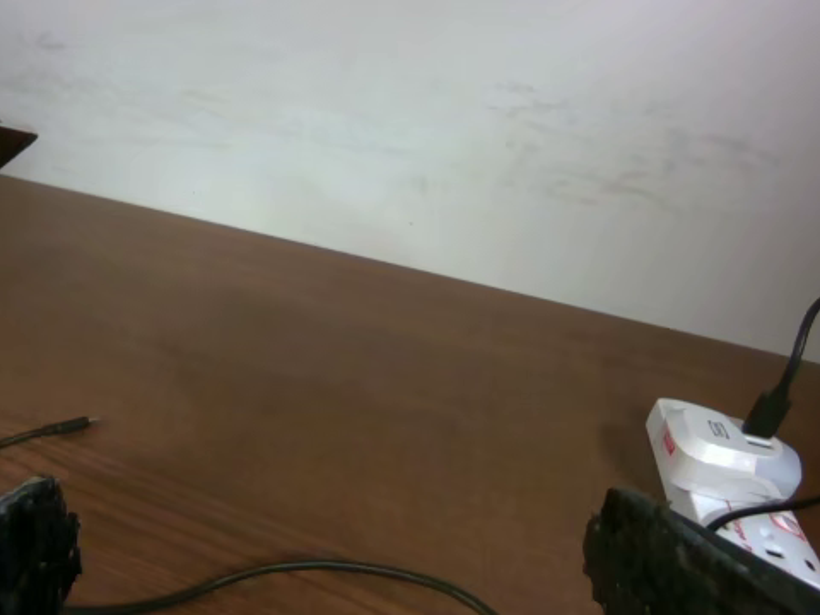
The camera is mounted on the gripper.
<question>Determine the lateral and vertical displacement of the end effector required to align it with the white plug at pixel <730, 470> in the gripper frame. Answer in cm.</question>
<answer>Shift 22.4 centimetres to the right and 14.5 centimetres down.</answer>
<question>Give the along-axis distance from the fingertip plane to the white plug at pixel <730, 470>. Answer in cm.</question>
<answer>17.7 centimetres forward.</answer>
